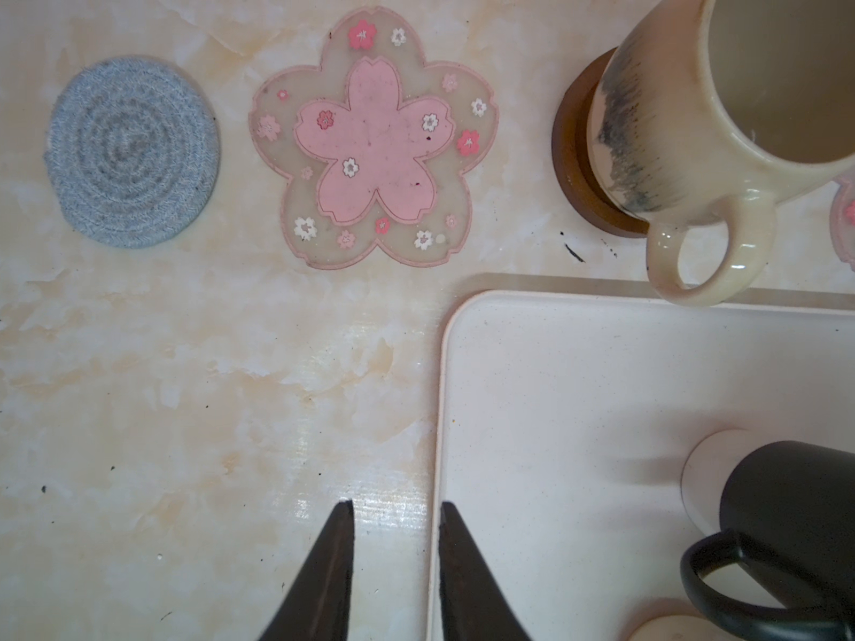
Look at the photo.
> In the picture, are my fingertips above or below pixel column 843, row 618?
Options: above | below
above
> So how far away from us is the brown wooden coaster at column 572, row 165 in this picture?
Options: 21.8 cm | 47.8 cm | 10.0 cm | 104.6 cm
21.8 cm
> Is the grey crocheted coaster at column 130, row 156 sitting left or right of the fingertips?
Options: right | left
left
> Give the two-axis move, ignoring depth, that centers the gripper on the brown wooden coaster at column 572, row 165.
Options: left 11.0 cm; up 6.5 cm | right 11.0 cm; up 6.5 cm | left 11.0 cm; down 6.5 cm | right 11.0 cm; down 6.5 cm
right 11.0 cm; up 6.5 cm
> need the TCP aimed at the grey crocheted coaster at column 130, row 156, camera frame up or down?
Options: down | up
up
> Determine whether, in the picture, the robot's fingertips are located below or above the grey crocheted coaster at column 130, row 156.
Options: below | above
below
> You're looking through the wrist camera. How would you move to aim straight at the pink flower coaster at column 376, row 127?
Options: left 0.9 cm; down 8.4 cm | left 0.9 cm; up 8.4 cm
left 0.9 cm; up 8.4 cm
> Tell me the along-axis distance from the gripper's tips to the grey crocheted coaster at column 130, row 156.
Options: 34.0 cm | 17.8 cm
17.8 cm
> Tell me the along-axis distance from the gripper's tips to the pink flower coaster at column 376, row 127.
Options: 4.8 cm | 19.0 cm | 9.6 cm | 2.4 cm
19.0 cm
